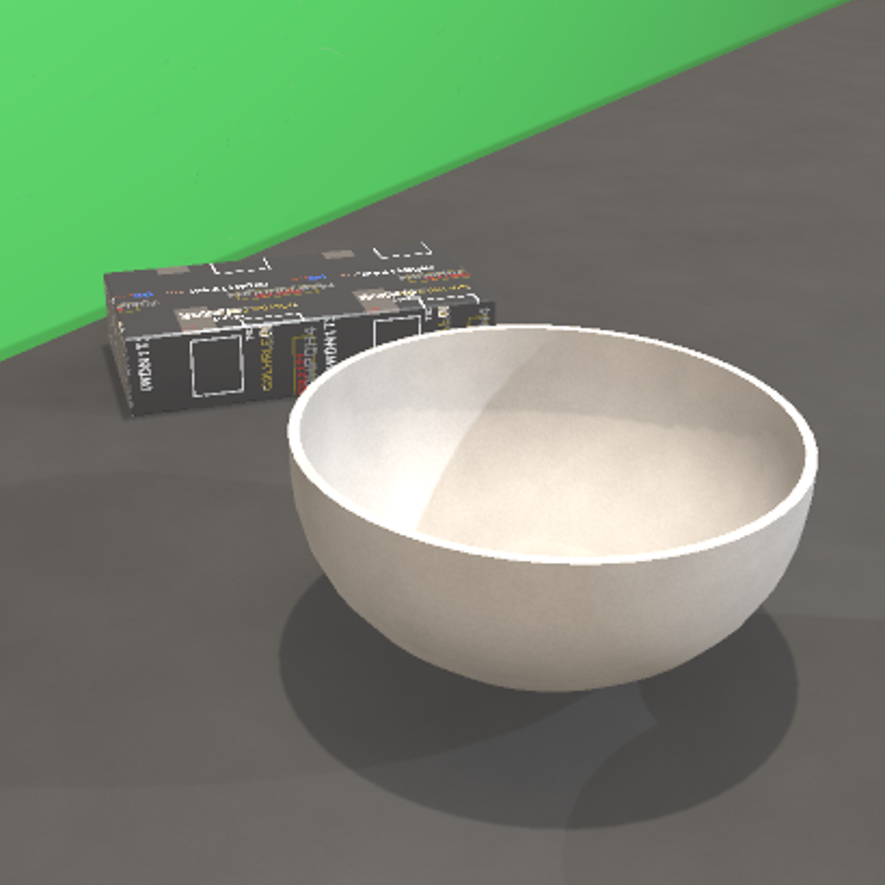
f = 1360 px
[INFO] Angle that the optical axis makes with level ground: 27°
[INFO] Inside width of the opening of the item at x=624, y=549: 0.127 m
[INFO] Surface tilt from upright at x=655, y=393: 8°
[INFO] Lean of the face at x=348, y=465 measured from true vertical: 22°
